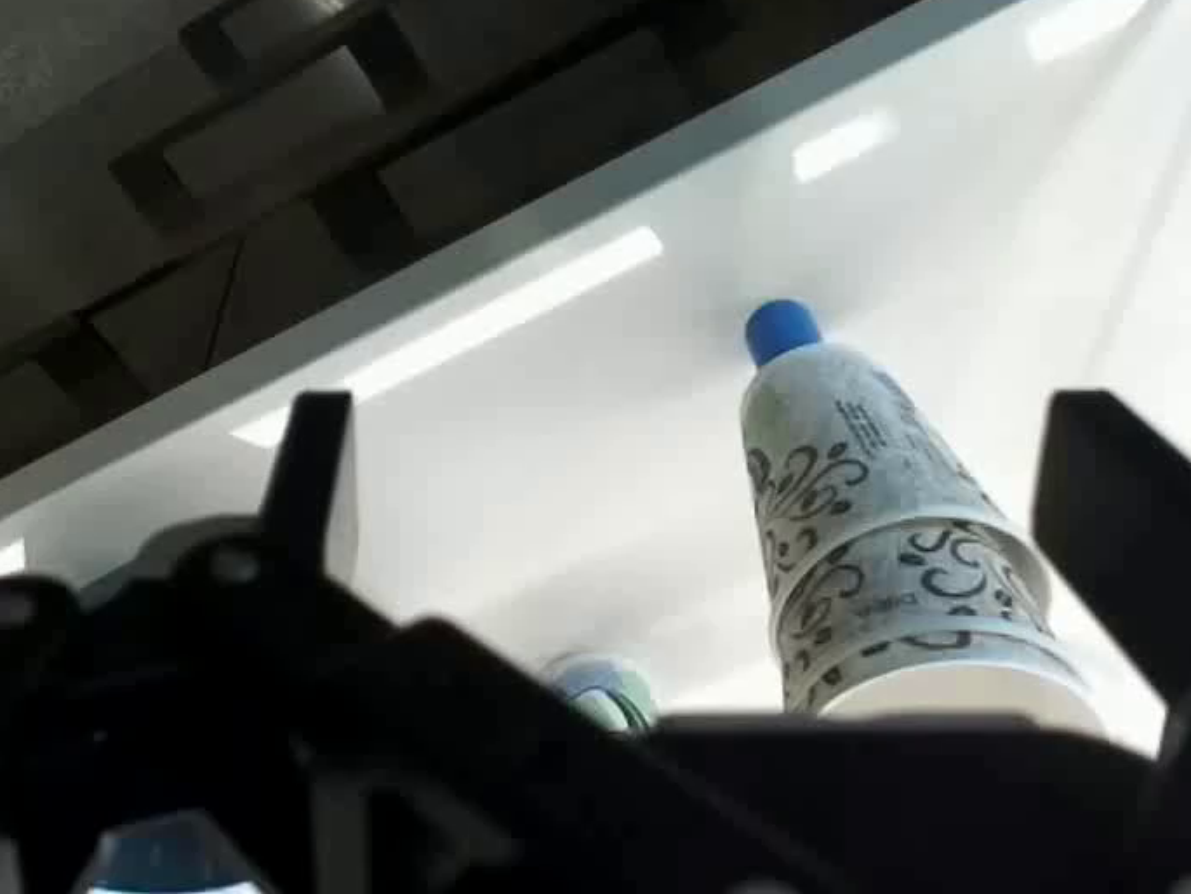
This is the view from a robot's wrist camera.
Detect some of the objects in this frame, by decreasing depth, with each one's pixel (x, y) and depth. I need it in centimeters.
- blue bottle cap: [776, 327], 51.4 cm
- patterned paper cup: [838, 454], 40.8 cm
- patterned paper cup: [920, 616], 34.0 cm

